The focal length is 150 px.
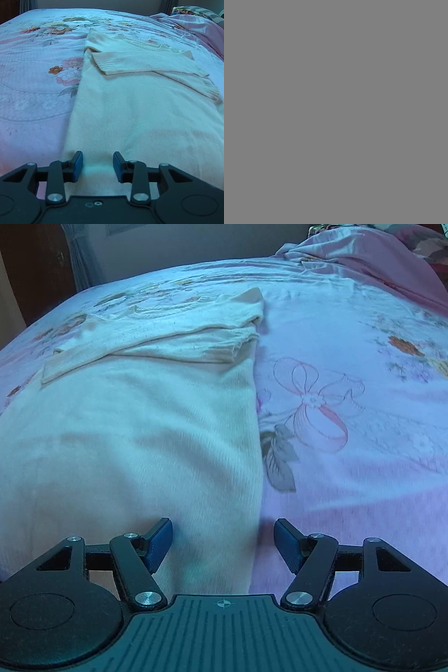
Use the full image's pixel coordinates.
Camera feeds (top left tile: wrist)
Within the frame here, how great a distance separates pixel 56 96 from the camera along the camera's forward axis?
0.725ft

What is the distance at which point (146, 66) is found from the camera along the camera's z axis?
1.062 ft

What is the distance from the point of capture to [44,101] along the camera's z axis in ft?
0.690

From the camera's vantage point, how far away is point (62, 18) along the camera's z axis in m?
0.659

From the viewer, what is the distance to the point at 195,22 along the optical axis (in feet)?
2.546

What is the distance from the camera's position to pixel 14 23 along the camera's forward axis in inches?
23.95

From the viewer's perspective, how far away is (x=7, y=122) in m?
0.169

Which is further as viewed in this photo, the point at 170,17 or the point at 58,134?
the point at 170,17

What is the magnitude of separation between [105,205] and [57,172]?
4.0 cm

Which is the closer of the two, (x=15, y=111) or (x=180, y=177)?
(x=180, y=177)

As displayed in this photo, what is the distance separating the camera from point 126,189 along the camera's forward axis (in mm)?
141

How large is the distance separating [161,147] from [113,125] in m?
0.071

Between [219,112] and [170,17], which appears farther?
[170,17]

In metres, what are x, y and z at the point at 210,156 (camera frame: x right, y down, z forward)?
(0.162, 0.067, 0.187)

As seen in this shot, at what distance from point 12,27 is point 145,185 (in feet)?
2.784

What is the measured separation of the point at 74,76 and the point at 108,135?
0.143m

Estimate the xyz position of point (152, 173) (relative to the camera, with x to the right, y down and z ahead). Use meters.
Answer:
(0.030, 0.043, 0.094)
